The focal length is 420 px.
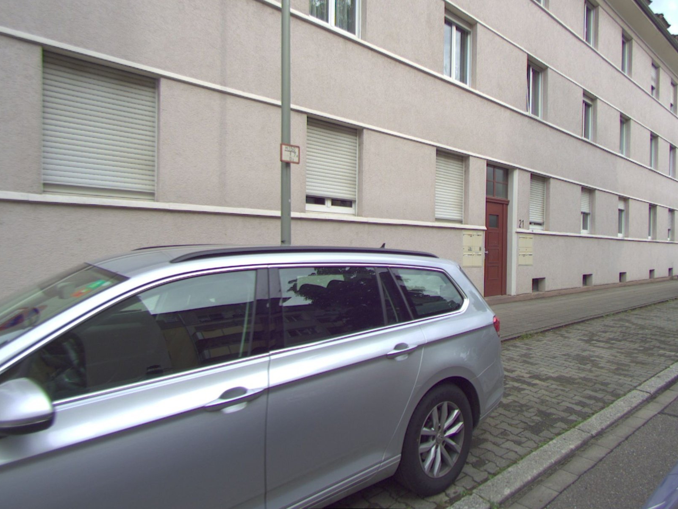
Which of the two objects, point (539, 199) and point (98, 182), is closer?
point (98, 182)

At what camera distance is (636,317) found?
897cm

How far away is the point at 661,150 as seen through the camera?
18.2 metres

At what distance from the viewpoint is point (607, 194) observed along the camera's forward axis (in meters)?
14.4

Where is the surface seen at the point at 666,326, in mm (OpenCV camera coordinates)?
(6430, 1358, 8006)

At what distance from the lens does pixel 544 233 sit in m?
11.6

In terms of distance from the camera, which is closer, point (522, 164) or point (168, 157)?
point (168, 157)

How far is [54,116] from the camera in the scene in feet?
15.8

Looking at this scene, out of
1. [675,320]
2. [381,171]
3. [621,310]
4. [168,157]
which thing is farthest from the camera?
[621,310]

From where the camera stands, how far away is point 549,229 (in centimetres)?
1183

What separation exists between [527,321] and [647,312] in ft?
13.9

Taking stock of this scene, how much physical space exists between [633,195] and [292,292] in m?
17.4

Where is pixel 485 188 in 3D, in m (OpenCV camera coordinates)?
(4.05, -1.75, 11.38)

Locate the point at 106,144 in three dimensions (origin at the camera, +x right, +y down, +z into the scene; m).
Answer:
(-2.78, -1.26, 5.14)

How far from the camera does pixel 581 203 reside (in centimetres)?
1304

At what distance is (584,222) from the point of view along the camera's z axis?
13.8m

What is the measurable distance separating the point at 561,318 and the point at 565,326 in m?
0.41

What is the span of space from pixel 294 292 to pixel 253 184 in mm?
2969

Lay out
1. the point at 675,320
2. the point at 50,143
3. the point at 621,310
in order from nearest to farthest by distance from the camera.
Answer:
the point at 50,143
the point at 675,320
the point at 621,310

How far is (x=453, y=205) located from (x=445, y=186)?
0.51 m

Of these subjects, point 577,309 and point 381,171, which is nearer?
point 381,171

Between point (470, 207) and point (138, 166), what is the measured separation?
6.84 metres

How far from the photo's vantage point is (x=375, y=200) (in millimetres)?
7622
